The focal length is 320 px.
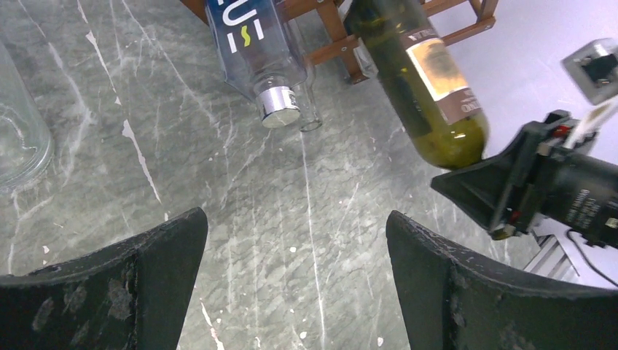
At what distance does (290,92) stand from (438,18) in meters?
0.596

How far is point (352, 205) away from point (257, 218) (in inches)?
5.50

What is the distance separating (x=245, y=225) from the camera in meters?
0.363

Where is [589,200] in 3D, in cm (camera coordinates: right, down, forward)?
(20.3, 1.7, 22.4)

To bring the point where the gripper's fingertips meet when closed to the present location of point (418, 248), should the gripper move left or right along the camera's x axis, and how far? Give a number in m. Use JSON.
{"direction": "right", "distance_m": 0.044}

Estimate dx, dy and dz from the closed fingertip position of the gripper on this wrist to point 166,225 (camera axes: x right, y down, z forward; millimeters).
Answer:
(-46, 0, -35)

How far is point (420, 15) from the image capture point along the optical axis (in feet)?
1.042

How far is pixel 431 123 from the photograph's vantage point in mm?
305

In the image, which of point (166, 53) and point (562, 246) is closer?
point (166, 53)

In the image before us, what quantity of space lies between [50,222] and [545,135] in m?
0.418

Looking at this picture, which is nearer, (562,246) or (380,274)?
(380,274)

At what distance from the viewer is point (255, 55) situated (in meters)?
0.246

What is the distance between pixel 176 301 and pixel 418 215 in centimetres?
43.8

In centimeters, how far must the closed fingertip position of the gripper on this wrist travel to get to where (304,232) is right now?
25.1

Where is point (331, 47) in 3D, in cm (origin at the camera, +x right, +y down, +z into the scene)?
(3.1, -17.0, 41.3)

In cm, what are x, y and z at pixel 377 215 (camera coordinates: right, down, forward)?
(10.1, 5.6, 45.6)

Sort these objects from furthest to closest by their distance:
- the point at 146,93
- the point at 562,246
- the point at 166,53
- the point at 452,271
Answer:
the point at 562,246 > the point at 166,53 > the point at 146,93 > the point at 452,271

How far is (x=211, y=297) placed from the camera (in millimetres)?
323

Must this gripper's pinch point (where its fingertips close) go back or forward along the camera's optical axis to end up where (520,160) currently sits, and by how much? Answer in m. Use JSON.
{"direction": "forward", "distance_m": 0.093}

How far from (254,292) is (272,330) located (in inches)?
1.79

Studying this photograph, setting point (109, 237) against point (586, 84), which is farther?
point (109, 237)

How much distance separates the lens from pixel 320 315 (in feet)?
1.204

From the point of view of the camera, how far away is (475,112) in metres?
0.295

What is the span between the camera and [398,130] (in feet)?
1.763

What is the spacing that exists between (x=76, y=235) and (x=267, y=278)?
0.627 ft

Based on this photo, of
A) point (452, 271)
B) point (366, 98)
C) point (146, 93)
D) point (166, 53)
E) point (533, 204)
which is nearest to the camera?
point (452, 271)

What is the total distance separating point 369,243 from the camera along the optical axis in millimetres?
432
